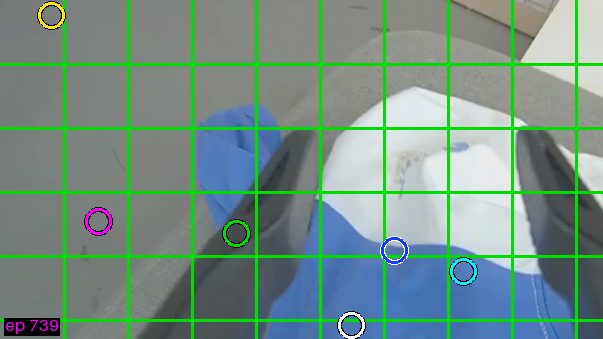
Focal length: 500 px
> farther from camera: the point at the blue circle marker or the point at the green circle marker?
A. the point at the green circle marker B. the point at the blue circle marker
B
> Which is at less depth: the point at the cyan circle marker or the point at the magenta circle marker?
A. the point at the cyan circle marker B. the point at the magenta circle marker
A
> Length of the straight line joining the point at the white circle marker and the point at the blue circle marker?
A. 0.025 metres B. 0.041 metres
B
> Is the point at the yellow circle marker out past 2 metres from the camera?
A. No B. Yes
A
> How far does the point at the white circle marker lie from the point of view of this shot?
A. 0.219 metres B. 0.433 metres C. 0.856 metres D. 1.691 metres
A
